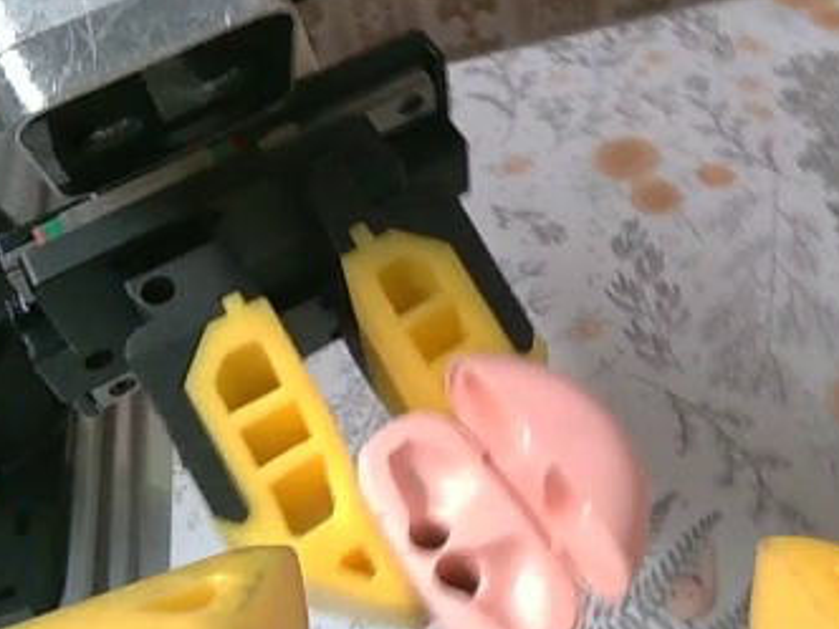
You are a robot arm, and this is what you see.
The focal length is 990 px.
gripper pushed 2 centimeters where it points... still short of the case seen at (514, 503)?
yes

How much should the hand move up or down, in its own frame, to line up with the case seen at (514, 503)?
down: 4.0 centimeters

